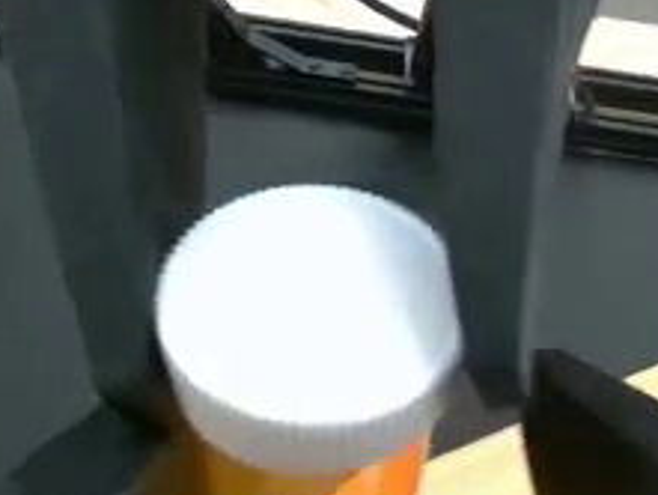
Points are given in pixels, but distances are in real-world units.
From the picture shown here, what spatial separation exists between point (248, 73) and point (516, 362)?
0.568 m

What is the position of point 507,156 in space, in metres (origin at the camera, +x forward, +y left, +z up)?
(0.083, -0.015, 0.008)

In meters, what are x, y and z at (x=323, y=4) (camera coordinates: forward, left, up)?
(0.720, 0.006, 0.182)

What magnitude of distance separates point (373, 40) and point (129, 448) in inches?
24.30

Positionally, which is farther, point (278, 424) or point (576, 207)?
point (576, 207)

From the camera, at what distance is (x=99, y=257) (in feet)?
0.288

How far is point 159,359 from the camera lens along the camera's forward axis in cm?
8.7

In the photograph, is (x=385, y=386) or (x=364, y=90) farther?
(x=364, y=90)

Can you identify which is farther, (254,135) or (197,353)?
(254,135)

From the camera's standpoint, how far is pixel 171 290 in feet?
0.283

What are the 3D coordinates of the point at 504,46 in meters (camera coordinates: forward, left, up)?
(0.084, -0.015, 0.017)

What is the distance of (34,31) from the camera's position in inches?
3.57

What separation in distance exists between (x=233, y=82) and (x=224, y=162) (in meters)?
0.077

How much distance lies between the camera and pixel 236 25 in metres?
0.628

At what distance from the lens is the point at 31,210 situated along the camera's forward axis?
21.03 inches

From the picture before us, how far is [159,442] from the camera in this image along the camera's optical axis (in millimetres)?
82

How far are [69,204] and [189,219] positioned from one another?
18mm

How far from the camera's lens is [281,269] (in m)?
0.087

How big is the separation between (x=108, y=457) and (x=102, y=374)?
0.037ft

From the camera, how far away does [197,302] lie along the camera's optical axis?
0.085 m

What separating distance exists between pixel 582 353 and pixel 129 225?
46.0cm
